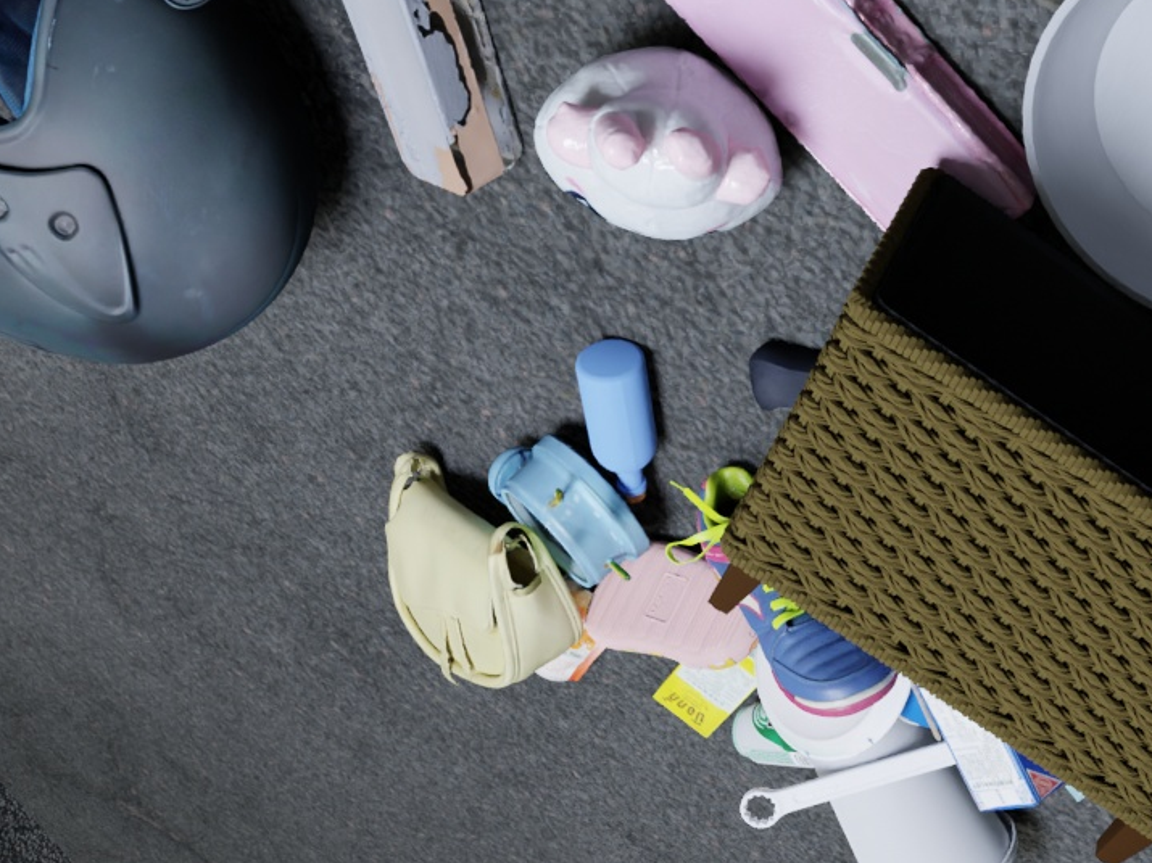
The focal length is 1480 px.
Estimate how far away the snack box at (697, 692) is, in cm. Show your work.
Edges: (681, 721), (749, 655)
True size across the line of sight ≈ 7.9 cm
Size in the image = sqrt((749 - 681)^2 + (721 - 655)^2) = 95 px
Depth = focal length * true size / size in the image = 1480 * 7.9 / 95 = 123.1 cm
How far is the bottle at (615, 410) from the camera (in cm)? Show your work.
Edges: (608, 338), (631, 501)
True size across the line of sight ≈ 11.7 cm
Size in the image = sqrt((631 - 608)^2 + (501 - 338)^2) = 165 px
Depth = focal length * true size / size in the image = 1480 * 11.7 / 165 = 104.9 cm
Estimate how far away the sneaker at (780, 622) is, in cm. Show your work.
Edges: (677, 482), (848, 714)
True size across the line of sight ≈ 19.0 cm
Size in the image = sqrt((848 - 677)^2 + (714 - 482)^2) = 288 px
Depth = focal length * true size / size in the image = 1480 * 19.0 / 288 = 97.6 cm
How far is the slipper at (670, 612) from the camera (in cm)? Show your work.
Edges: (584, 627), (750, 627)
True size across the line of sight ≈ 12.8 cm
Size in the image = 750 - 584 = 166 px
Depth = focal length * true size / size in the image = 1480 * 12.8 / 166 = 114.1 cm
